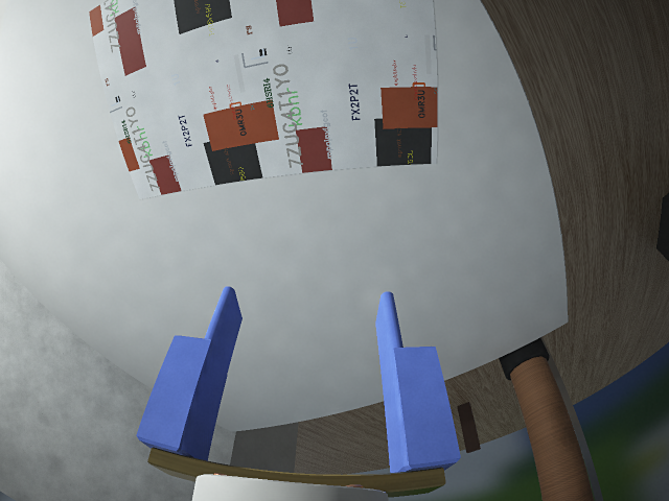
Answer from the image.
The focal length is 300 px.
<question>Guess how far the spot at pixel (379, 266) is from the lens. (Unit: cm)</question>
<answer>31.2 cm.</answer>
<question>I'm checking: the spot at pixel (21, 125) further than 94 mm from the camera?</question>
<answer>Yes.</answer>
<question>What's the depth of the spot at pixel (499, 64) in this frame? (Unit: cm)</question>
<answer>18.4 cm.</answer>
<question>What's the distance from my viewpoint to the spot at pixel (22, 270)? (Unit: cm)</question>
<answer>34.4 cm.</answer>
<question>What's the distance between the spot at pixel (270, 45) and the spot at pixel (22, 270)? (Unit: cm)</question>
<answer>60.6 cm.</answer>
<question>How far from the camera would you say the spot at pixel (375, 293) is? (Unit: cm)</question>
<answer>33.6 cm.</answer>
